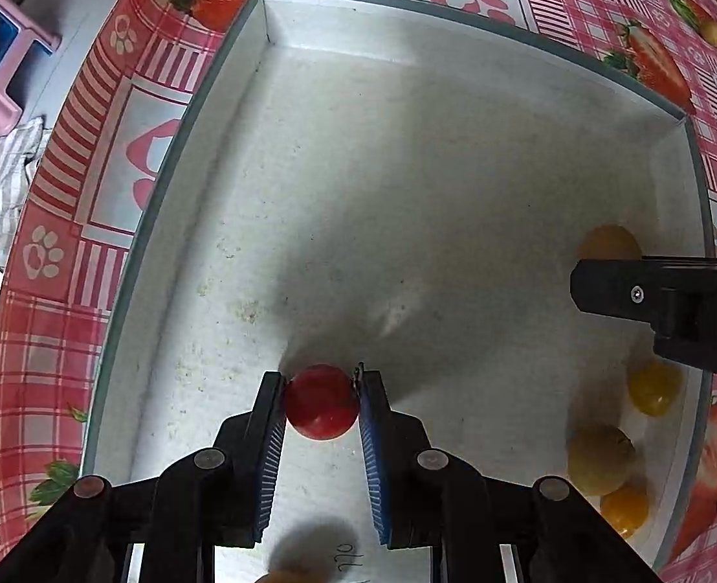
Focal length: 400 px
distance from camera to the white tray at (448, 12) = 130 millimetres.
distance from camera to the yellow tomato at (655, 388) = 123 millimetres.
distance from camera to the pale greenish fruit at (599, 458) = 111 millimetres.
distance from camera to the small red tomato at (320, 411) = 110 millimetres.
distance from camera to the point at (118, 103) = 125 millimetres.
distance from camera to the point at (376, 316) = 136 millimetres.
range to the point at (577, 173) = 153 millimetres.
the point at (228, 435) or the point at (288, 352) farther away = The point at (288, 352).
